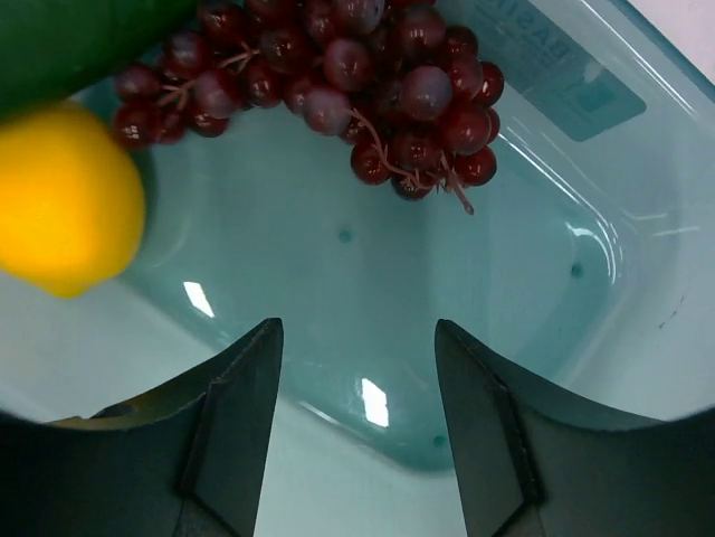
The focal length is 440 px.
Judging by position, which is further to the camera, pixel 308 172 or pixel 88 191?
pixel 308 172

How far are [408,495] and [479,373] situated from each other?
20.3cm

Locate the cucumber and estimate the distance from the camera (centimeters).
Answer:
[67,39], 15.7 centimeters

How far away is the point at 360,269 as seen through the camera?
24.2 cm

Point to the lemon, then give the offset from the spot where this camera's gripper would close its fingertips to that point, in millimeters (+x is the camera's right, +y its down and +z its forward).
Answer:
(62, 201), offset (-118, -48, 23)

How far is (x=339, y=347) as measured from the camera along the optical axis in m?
0.25

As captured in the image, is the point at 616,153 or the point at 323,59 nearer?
the point at 323,59

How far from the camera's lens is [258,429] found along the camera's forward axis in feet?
0.38

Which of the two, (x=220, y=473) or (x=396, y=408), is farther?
(x=396, y=408)

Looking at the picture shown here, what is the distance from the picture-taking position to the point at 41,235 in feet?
0.57

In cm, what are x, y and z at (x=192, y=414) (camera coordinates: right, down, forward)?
(-2.9, 2.4, 7.4)

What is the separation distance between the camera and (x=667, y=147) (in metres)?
0.22

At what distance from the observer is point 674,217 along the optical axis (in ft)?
0.79

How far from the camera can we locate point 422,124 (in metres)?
0.18

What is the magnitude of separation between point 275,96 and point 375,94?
0.152 feet

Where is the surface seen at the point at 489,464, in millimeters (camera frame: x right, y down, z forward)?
(26, 39, 88)

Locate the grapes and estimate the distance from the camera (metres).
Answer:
(369, 78), 0.169 metres

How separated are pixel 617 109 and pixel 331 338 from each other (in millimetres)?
174

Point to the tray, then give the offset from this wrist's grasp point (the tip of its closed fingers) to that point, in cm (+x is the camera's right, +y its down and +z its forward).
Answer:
[581, 235], offset (12.6, -4.1, 9.6)

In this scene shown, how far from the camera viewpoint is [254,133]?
8.95 inches

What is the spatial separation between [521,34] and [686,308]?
0.18 meters
